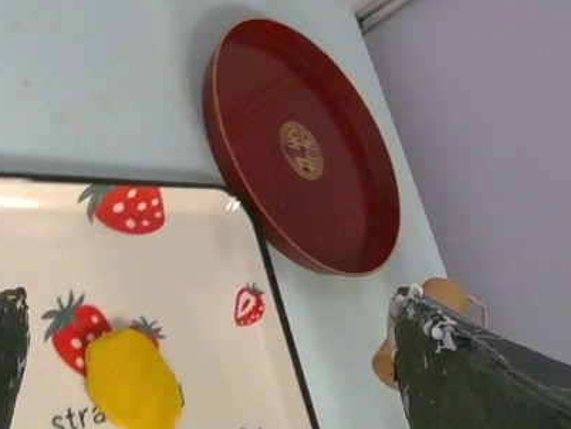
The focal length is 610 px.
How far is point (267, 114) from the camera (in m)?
0.655
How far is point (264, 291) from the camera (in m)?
0.541
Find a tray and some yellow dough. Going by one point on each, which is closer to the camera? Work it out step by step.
Tray: at (290, 125), depth ≈ 68.1 cm
Yellow dough: at (131, 378), depth ≈ 41.2 cm
Compare the depths: 41.2 < 68.1
Closer to the camera: yellow dough
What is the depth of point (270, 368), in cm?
52.1
